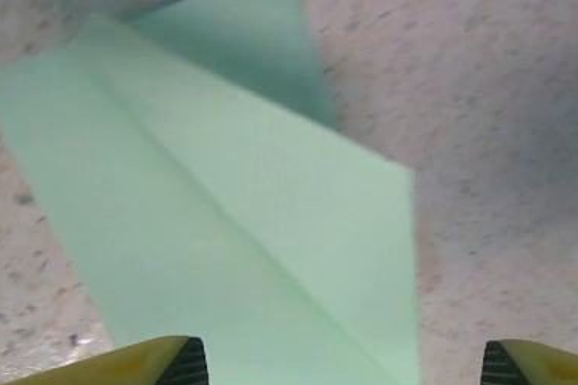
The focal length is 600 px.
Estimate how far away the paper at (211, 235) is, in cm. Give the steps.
True size ≈ 10.4 cm
Edge pixels: (94, 299), (368, 150)
Size in the image = √((368 - 94)² + (299 - 150)²) = 312 px
Distance = focal length × true size / size in the image = 600 × 10.4 / 312 = 20.0 cm
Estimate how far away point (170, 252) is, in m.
0.18
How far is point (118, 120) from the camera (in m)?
0.16
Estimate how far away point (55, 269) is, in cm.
15.7
